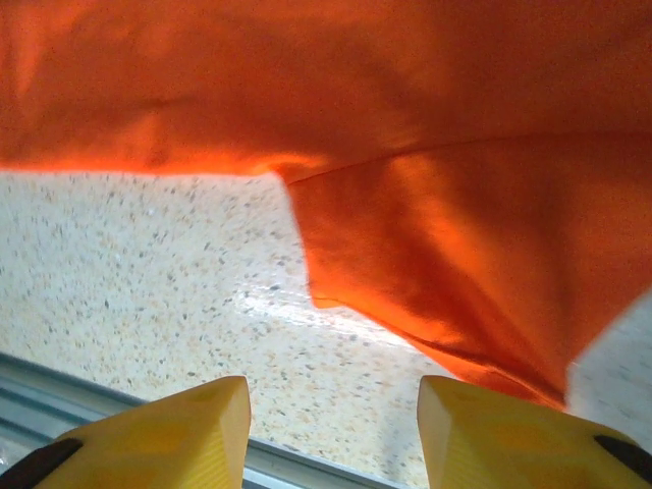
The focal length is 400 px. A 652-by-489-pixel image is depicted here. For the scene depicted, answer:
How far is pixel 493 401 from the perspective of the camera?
0.075 metres

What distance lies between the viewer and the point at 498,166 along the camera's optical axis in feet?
0.507

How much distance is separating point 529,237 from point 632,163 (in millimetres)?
42

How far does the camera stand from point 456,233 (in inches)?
6.47

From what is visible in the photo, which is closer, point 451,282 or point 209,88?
point 451,282

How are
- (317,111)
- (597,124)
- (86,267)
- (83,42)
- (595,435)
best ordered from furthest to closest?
(86,267)
(83,42)
(317,111)
(597,124)
(595,435)

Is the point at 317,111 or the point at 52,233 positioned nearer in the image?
the point at 317,111

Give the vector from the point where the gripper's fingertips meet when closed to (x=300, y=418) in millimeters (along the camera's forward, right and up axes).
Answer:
(130, -17, -60)

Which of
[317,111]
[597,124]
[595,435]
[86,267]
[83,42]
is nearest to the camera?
[595,435]

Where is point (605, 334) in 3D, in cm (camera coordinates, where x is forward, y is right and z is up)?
(16.1, 11.4, -3.5)

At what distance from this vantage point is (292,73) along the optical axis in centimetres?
17.7

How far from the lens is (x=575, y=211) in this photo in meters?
0.148

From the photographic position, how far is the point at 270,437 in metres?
0.233

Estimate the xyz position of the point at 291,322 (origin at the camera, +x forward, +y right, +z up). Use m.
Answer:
(0.211, -0.019, -0.039)

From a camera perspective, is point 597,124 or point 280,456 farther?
point 280,456

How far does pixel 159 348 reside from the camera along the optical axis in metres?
0.248

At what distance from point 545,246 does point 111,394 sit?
283 millimetres

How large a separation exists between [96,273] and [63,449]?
0.220 meters

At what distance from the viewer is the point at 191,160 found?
0.198 metres

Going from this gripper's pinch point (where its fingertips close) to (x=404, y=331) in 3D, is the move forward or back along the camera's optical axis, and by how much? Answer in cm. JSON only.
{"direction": "forward", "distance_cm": 8.1}

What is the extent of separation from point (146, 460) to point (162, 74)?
194mm

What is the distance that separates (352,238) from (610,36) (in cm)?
11.8

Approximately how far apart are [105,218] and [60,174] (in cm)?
4.2

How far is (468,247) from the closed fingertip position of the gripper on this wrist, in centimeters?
9.7

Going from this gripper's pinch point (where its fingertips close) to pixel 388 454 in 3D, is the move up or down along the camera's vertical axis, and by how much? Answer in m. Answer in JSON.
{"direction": "down", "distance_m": 0.074}

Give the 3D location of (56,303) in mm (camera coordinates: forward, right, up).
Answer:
(272, -187, -38)

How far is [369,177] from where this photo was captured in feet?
0.556
